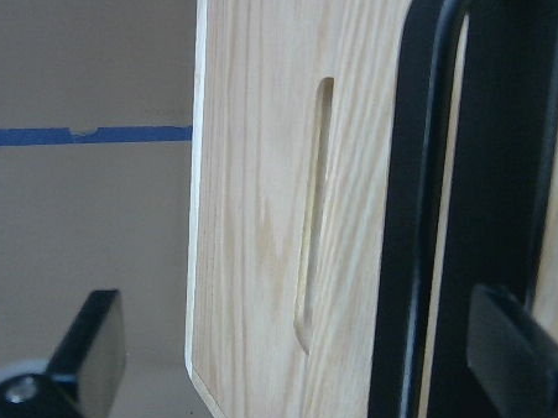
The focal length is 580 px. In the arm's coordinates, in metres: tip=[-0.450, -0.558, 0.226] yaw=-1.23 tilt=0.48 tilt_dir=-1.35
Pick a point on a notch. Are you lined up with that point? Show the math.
Notch: pixel (316, 217)
Going straight down, the gripper lands at: (109, 145)
Offset right in the picture ≈ 0.055 m
Offset up in the picture ≈ -0.008 m
Picture right, in the arm's axes = (cos(yaw), sin(yaw)) = (cos(-1.23), sin(-1.23)) = (0.334, -0.942)
Picture up, in the arm's axes = (-sin(yaw), cos(yaw)) = (0.942, 0.334)
Move = offset right × picture right + offset up × picture up = 0.055 × (0.334, -0.942) + (-0.008) × (0.942, 0.334) = (0.011, -0.054) m
New position = tip + move = (-0.450, -0.558) + (0.011, -0.054) = (-0.439, -0.612) m
Length of the move = √(0.011² + (-0.054)²) = 0.055 m
Lined up (within 0.02 m)? 0.055 ≥ 0.02, so no
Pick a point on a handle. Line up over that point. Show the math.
Handle: pixel (417, 240)
Going straight down, the gripper lands at: (109, 145)
Offset right in the picture ≈ 0.019 m
Offset up in the picture ≈ 0.025 m, after correcting for the viewing angle (in raw pixels, the point is below the landing spot)
Picture right, in the arm's axes = (cos(yaw), sin(yaw)) = (cos(-1.23), sin(-1.23)) = (0.334, -0.942)
Picture up, in the arm's axes = (-sin(yaw), cos(yaw)) = (0.942, 0.334)
Move = offset right × picture right + offset up × picture up = 0.019 × (0.334, -0.942) + 0.025 × (0.942, 0.334) = (0.030, -0.010) m
New position = tip + move = (-0.450, -0.558) + (0.030, -0.010) = (-0.420, -0.568) m
Length of the move = √(0.030² + (-0.010)²) = 0.032 m
Lined up to begin with (within 0.02 m)? 0.032 ≥ 0.02, so no
